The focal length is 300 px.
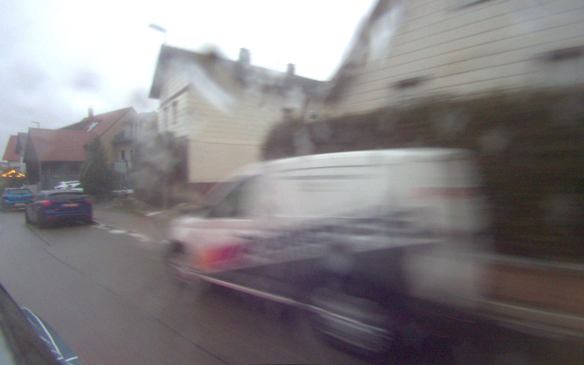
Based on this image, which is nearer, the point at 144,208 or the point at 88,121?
the point at 144,208

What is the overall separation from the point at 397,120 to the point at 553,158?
245 centimetres

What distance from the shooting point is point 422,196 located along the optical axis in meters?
2.35

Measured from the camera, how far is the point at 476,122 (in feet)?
16.2

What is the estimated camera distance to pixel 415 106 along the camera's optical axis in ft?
19.1

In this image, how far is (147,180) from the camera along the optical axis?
14.4 metres

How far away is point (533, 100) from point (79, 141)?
44.7 meters

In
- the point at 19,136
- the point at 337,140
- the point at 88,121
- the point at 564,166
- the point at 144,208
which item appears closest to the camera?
the point at 564,166

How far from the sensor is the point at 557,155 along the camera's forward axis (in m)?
4.21

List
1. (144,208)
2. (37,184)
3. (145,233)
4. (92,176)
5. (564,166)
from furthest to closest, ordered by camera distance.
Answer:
(37,184) > (92,176) > (144,208) > (145,233) > (564,166)

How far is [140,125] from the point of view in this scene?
3223cm

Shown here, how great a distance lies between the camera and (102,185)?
22.6 m

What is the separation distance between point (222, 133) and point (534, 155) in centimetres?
1383

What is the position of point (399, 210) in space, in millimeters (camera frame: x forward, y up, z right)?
(2405, -225, 891)

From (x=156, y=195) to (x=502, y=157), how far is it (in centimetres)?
1328

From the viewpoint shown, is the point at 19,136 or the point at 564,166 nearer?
the point at 564,166

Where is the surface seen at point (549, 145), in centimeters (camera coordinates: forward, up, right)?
(426, 49, 367)

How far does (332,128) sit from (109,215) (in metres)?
13.5

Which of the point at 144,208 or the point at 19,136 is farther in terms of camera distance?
the point at 19,136

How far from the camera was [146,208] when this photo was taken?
15599 mm

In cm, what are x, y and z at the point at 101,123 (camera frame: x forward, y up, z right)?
(4258, 791, -2607)

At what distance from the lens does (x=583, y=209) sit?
4194 mm

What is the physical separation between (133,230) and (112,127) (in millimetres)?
32983
